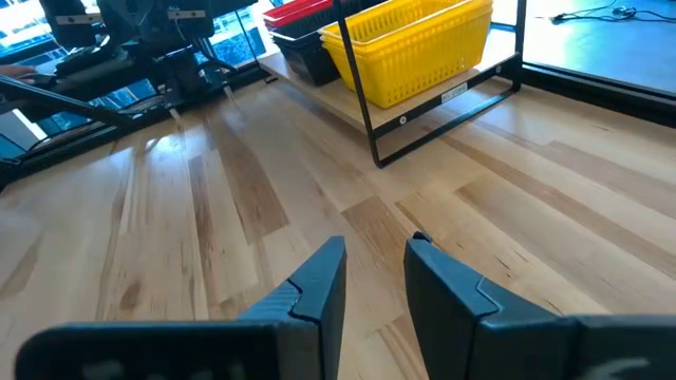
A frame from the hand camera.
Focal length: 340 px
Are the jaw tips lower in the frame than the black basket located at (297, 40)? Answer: Yes.
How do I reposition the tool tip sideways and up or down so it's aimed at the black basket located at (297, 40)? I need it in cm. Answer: Approximately 7.0 cm to the left and 8.1 cm up.
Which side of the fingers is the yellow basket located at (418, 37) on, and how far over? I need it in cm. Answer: That's 5.6 cm to the right.
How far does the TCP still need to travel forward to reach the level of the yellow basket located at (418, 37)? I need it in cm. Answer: Around 24.8 cm forward.
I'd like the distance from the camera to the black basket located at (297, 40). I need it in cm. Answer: The camera is 41.4 cm from the black basket located at (297, 40).
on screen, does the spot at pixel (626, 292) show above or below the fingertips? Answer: In the photo, the spot at pixel (626, 292) is below the fingertips.
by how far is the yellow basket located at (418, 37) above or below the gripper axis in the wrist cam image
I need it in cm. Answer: It's 7.7 cm up.
